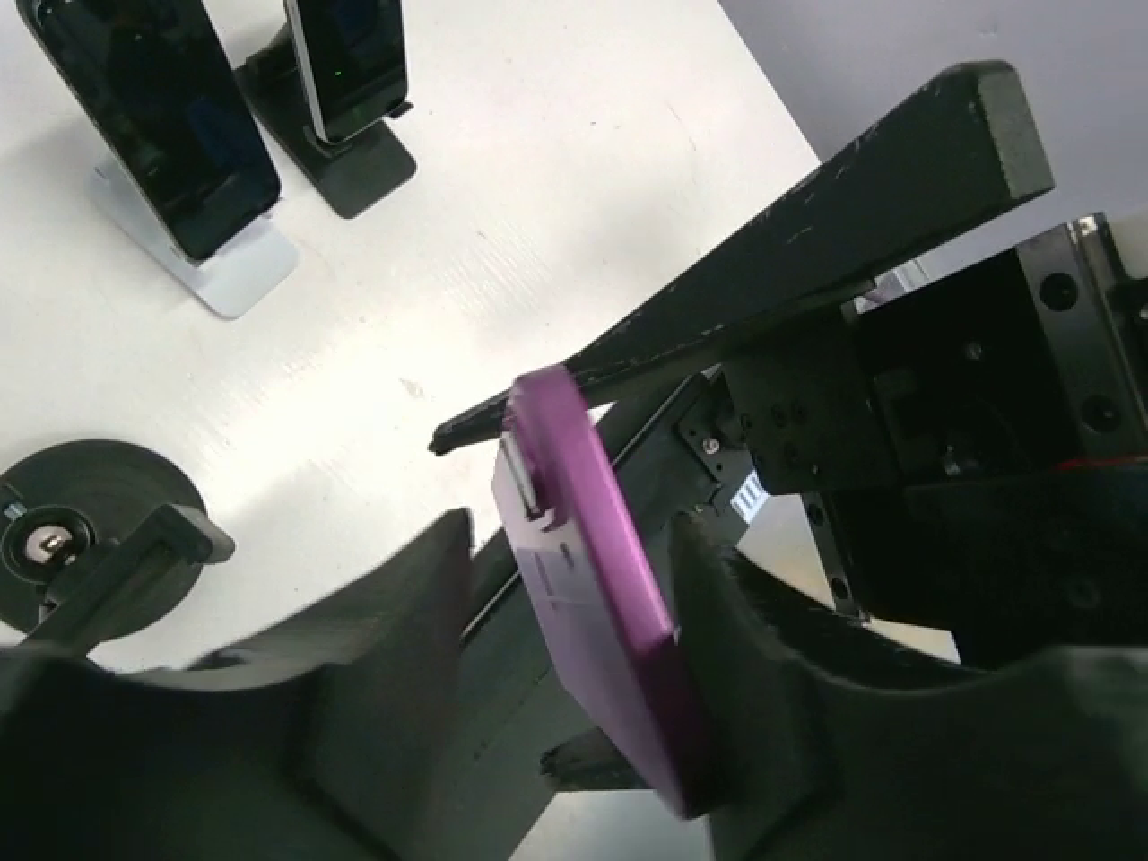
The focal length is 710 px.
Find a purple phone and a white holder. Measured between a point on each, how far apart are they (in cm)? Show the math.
Purple phone: pixel (596, 596), depth: about 10.5 cm
White holder: pixel (257, 259), depth: about 44.7 cm
Difference across the image: about 25.0 cm
Depth difference = 44.7 - 10.5 = 34.2 cm
Distance = sqrt(difference across the image^2 + depth difference^2) = sqrt(25.0^2 + 34.2^2) = 42.4 cm
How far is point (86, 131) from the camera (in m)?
0.411
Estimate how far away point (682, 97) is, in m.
0.646
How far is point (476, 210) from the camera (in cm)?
53.1
